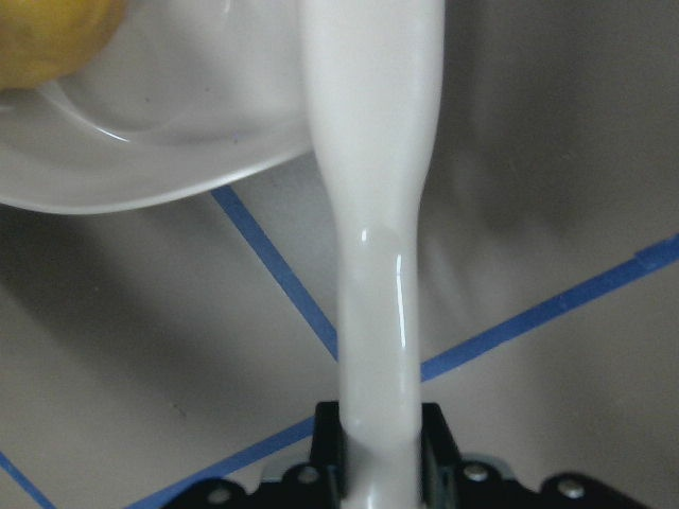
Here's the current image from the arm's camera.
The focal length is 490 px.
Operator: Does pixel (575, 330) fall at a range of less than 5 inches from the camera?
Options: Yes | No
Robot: No
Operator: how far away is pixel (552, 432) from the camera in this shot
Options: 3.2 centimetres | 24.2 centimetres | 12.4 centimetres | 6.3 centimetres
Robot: 24.2 centimetres
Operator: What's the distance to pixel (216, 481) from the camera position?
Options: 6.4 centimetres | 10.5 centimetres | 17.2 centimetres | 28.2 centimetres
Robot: 10.5 centimetres
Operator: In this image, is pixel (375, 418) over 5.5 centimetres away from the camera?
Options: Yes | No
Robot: Yes
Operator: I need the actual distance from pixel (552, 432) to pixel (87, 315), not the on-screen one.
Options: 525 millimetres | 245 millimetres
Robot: 245 millimetres
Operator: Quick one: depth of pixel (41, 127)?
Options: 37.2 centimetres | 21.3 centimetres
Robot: 21.3 centimetres
